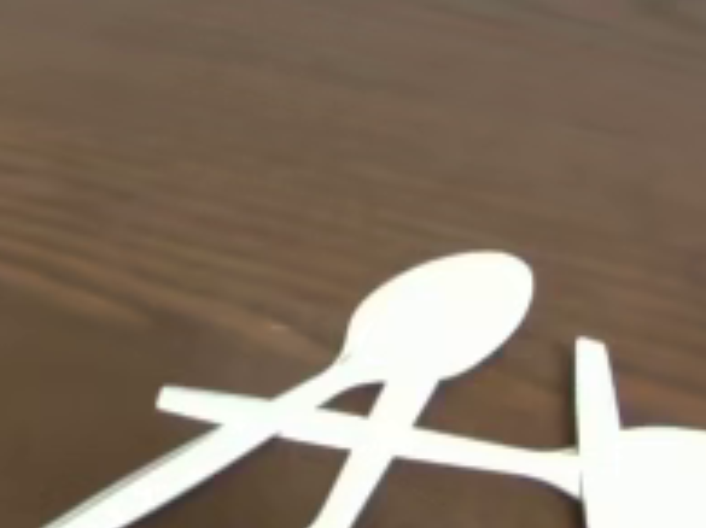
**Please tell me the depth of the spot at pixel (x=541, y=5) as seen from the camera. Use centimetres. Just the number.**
50.5

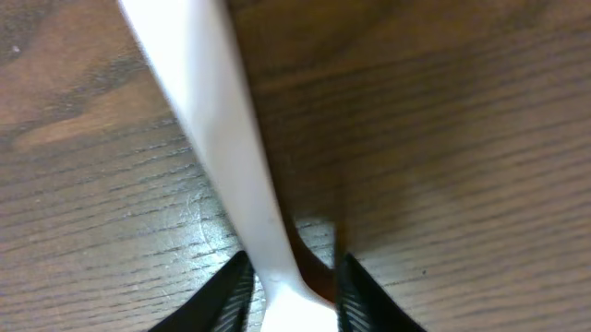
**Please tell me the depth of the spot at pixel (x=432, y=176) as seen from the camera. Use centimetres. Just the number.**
8.8

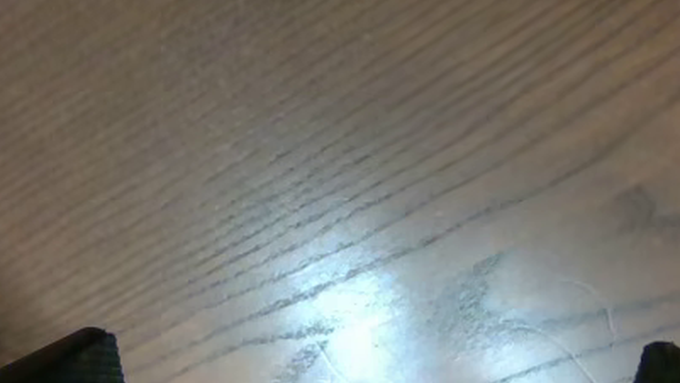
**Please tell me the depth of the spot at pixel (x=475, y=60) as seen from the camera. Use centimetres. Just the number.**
18.4

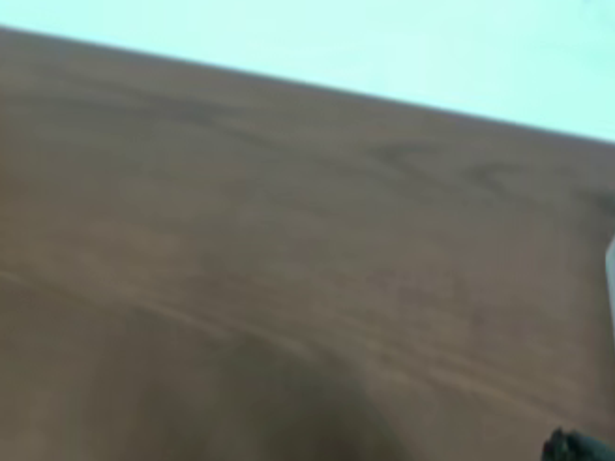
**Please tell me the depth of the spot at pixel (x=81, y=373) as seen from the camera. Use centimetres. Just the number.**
37.5

